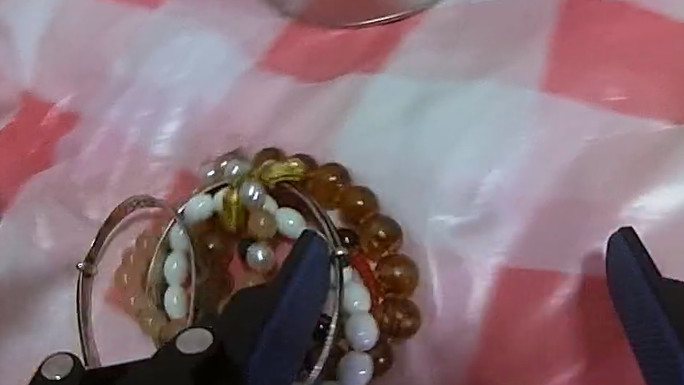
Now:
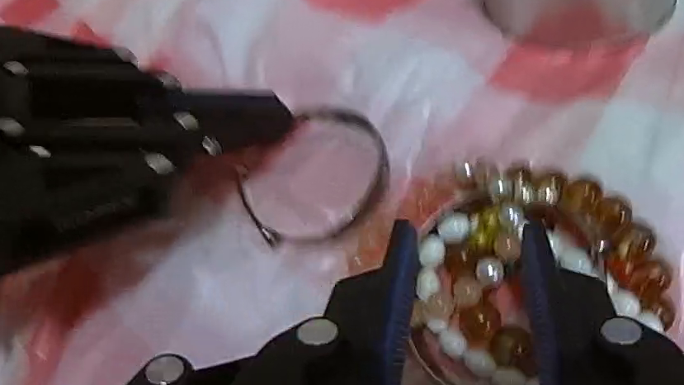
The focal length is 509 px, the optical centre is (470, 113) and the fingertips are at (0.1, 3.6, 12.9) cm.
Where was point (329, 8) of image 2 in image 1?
out of view
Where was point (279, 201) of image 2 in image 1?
[54, 199]
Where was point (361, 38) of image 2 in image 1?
[136, 26]
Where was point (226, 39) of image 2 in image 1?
[19, 35]
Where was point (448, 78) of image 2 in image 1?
[216, 63]
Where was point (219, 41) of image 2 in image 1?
[14, 38]
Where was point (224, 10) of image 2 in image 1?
[20, 6]
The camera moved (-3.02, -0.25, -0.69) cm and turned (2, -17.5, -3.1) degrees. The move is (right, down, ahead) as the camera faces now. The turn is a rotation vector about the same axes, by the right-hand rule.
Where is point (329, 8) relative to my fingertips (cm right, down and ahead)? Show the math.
In image 1: out of view, so can't triangulate
Estimated depth ≈ 23.0 cm
Right of the camera ≈ -6.6 cm
Down from the camera ≈ -4.9 cm
Offset = (right, down, depth) − fingertips = (-6.6, -4.9, 23.0) − (0.1, 3.6, 12.9) = (-6.7, -8.5, 10.1) cm
Between the fingers? no
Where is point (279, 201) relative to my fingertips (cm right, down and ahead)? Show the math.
In image 1: (54, 199)
Lens distortion: too large to triangulate
Estimated depth ≈ 17.4 cm
Right of the camera ≈ -6.9 cm
Down from the camera ≈ 3.2 cm
Offset = (right, down, depth) − fingertips = (-6.9, 3.2, 17.4) − (0.1, 3.6, 12.9) = (-7.0, -0.4, 4.5) cm
Between the fingers? no
